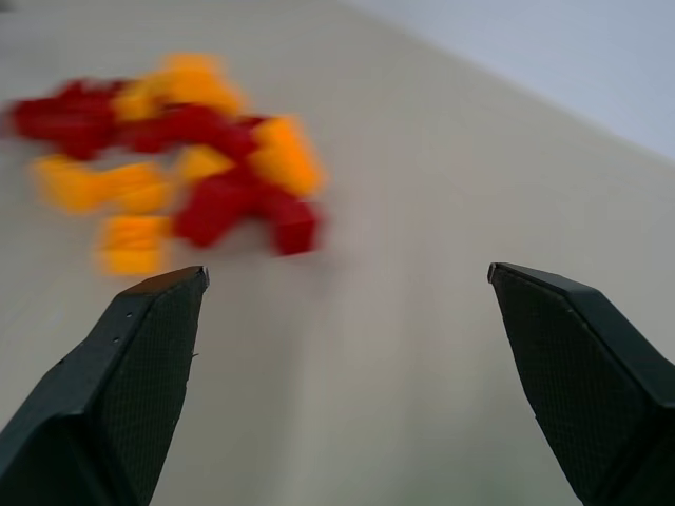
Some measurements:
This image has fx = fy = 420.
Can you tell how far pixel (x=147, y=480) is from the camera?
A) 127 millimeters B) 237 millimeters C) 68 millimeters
C)
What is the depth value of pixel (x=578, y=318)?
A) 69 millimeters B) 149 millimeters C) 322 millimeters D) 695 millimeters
A)
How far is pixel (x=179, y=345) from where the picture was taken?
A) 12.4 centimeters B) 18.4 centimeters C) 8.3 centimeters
C)
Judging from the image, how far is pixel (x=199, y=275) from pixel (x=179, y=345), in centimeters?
1.9 centimeters
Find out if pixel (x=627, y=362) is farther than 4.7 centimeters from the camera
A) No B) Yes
B)
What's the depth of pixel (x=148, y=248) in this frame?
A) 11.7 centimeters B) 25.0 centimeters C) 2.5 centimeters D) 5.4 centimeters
B)
